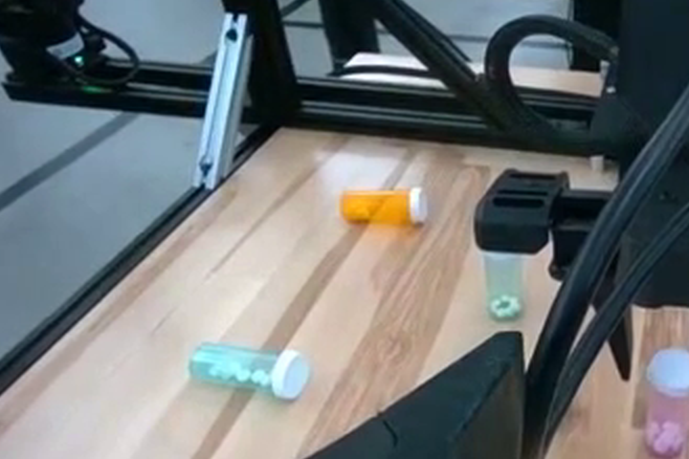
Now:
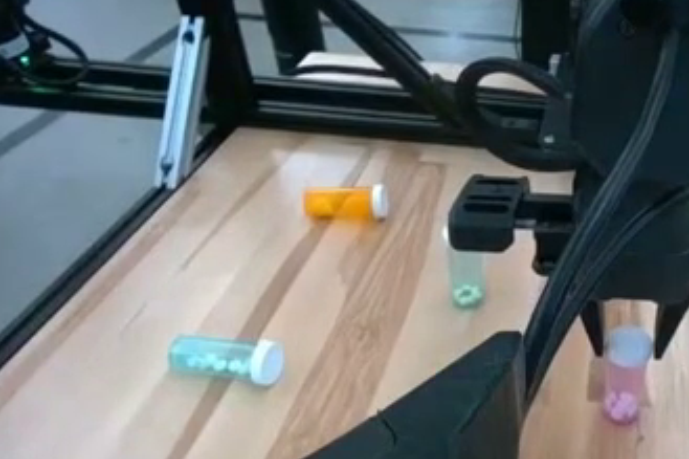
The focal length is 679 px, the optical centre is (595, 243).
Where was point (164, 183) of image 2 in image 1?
[203, 183]
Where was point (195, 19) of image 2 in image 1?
[238, 17]
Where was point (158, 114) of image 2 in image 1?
[200, 113]
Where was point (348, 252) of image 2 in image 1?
[383, 259]
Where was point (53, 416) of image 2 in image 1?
[71, 423]
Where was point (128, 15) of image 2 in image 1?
[199, 25]
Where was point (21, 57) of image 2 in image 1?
[76, 57]
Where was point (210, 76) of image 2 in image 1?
[252, 75]
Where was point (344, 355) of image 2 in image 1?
[372, 368]
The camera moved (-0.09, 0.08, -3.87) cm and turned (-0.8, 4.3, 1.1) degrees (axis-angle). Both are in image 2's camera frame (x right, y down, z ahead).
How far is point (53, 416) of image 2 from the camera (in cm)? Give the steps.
Same point in image 1: (71, 423)
Lens distortion: too large to triangulate
Depth by eye ≈ 39.1 cm
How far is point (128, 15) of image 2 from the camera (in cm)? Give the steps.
Same point in image 1: (199, 25)
Lens distortion: small
Without the rotation = (199, 25) rotated by (0.8, -4.3, -1.1) degrees = (121, 12)
Parallax in x = 121 - 128 = -7 px, too small to triangulate
Depth by eye ≈ 274.6 cm
